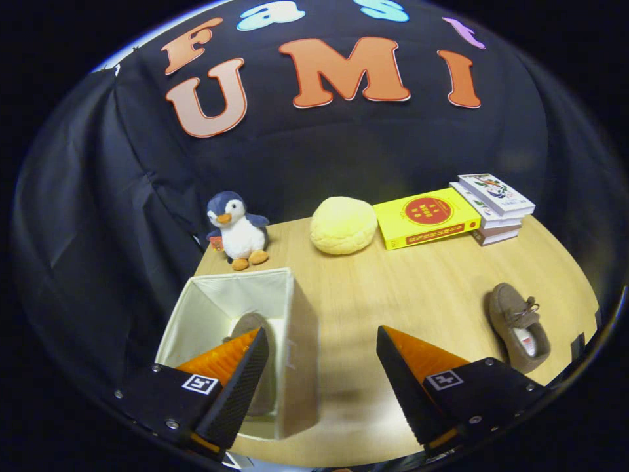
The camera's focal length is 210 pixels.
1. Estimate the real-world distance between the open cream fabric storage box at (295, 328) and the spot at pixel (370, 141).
24.7 inches.
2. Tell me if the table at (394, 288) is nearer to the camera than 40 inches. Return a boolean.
True
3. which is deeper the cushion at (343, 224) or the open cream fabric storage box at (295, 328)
The cushion.
